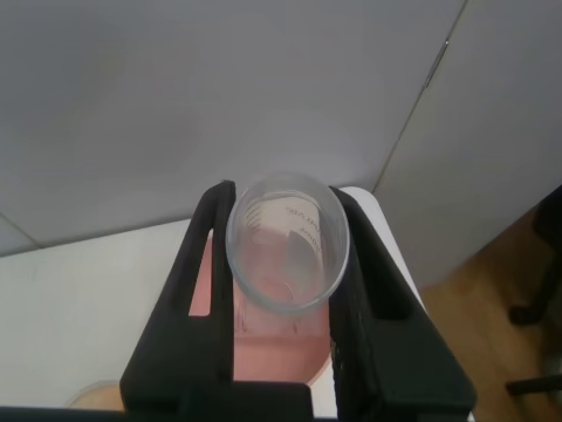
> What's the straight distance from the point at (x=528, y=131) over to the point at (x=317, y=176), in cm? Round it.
Estimated: 26 cm.
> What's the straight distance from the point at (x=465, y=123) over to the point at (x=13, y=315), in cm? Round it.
Estimated: 51 cm.
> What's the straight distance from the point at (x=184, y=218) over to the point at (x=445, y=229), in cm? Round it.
Estimated: 49 cm.
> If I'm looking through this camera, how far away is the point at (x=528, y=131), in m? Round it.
That's 0.47 m.
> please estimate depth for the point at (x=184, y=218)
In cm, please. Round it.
I'd estimate 43 cm.
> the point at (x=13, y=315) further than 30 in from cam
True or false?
False
